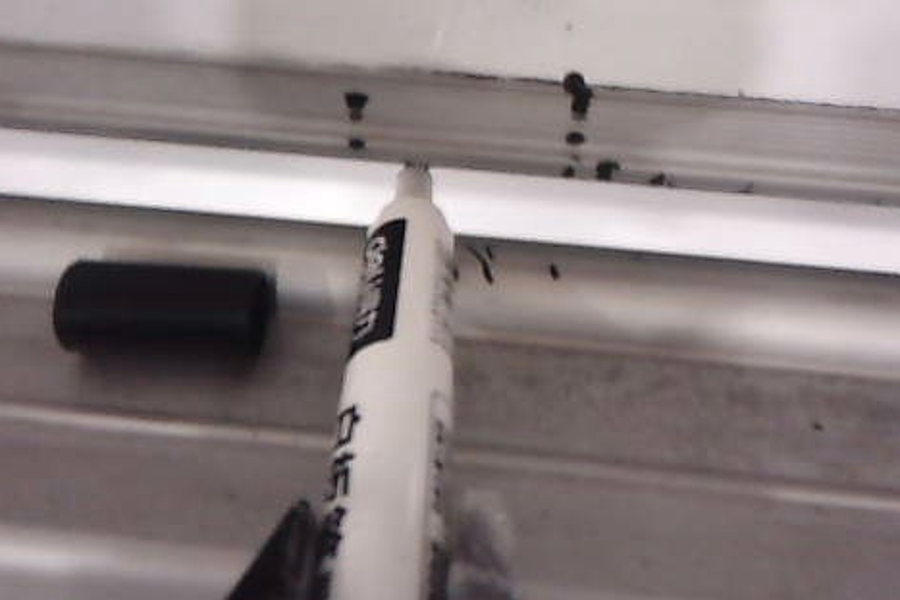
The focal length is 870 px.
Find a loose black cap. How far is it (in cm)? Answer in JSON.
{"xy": [166, 309], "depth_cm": 14.3}
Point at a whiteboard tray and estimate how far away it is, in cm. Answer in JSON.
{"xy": [793, 377], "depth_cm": 14.4}
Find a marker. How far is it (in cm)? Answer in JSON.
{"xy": [384, 435], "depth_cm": 10.4}
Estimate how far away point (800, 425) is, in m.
0.136
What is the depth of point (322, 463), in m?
0.128
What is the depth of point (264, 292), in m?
0.146
